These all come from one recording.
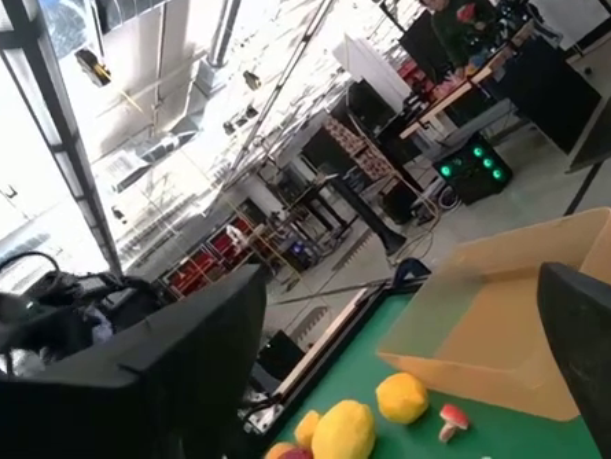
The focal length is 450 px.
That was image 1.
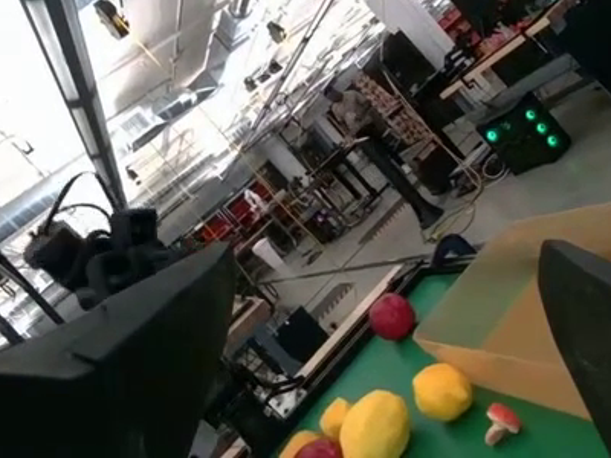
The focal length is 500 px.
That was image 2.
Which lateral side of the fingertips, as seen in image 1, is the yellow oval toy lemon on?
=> Right
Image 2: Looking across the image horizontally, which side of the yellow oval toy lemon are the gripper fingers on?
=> Left
